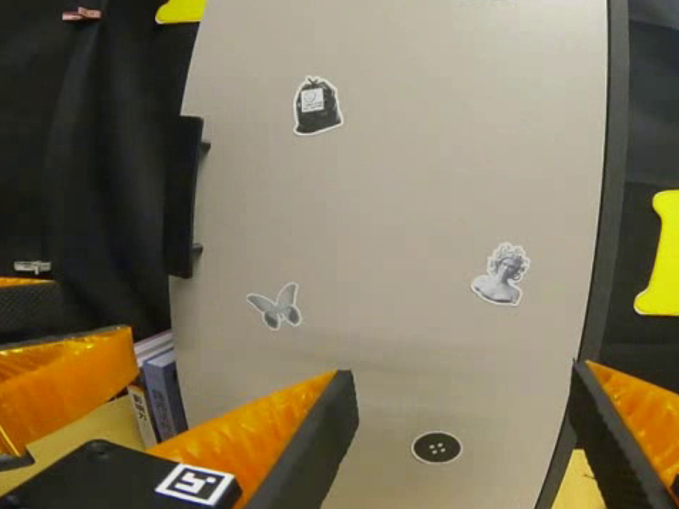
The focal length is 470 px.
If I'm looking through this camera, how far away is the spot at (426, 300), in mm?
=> Roughly 332 mm from the viewpoint.
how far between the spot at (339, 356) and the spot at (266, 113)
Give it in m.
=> Around 0.232 m.
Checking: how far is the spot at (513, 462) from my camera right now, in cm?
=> About 33.0 cm.
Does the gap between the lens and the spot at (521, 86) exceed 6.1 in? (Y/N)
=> Y.
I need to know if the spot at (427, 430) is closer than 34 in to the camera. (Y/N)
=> Y.
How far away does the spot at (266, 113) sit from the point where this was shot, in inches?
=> It's roughly 14.2 in from the lens.
